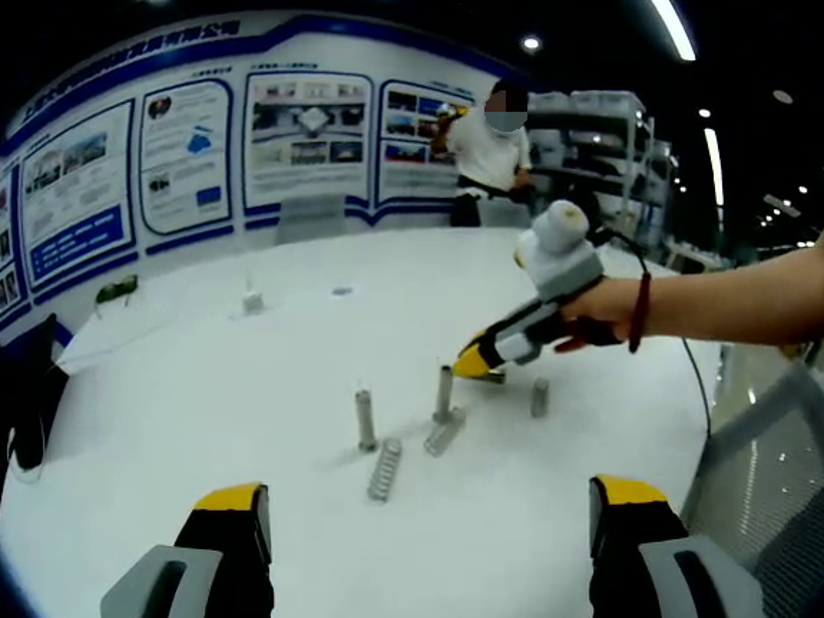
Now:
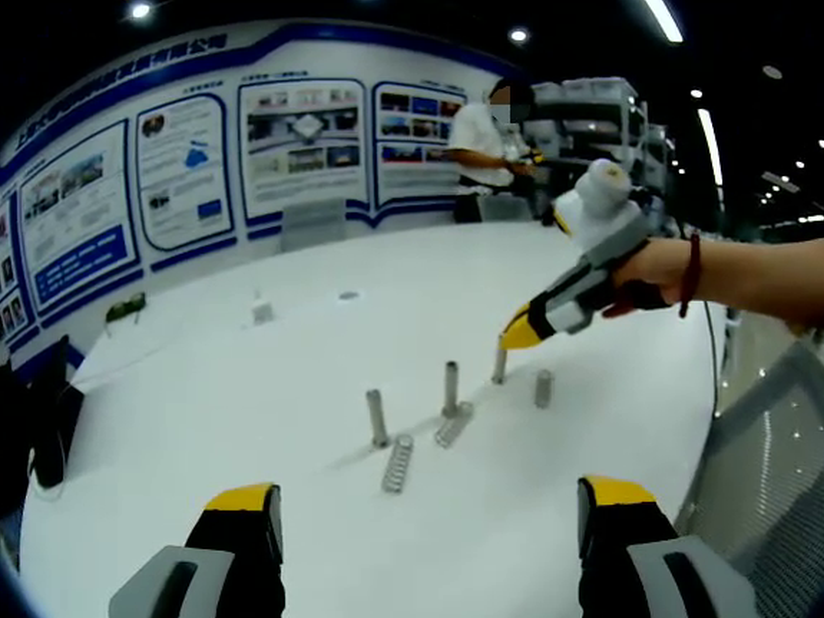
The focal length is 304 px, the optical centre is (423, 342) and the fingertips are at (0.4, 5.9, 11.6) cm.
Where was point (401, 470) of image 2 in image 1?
[388, 477]
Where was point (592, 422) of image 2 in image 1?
[586, 435]
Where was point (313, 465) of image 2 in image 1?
[300, 464]
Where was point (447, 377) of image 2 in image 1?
[441, 382]
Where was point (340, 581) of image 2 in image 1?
[325, 588]
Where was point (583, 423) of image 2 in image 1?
[578, 436]
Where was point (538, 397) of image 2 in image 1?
[533, 407]
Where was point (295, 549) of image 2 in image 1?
[280, 552]
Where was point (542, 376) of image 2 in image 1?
[539, 385]
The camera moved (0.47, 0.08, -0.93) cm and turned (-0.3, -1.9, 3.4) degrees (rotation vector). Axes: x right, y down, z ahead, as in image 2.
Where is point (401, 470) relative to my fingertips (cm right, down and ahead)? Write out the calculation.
Same point in image 1: (388, 477)
Lens distortion: small
With the camera's turn undone = (388, 477) rotated by (0.3, 1.9, -3.4) degrees = (406, 476)
Disparity in y = 476 - 470 = 6 px, too small to triangulate
Depth by eye ≈ 23.7 cm
Right of the camera ≈ -1.8 cm
Down from the camera ≈ 10.7 cm
From the fingertips = (right, down, depth) - fingertips = (-1.8, 10.7, 23.7) - (0.4, 5.9, 11.6) = (-2.2, 4.8, 12.1) cm
Between the fingers? no
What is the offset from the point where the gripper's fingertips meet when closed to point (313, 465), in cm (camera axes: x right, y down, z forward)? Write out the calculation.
Same point in image 1: (300, 464)
Lens distortion: too large to triangulate
Depth by eye ≈ 24.0 cm
Right of the camera ≈ -9.7 cm
Down from the camera ≈ 10.8 cm
From the fingertips = (right, down, depth) - fingertips = (-9.7, 10.8, 24.0) - (0.4, 5.9, 11.6) = (-10.1, 4.9, 12.4) cm
Between the fingers? no
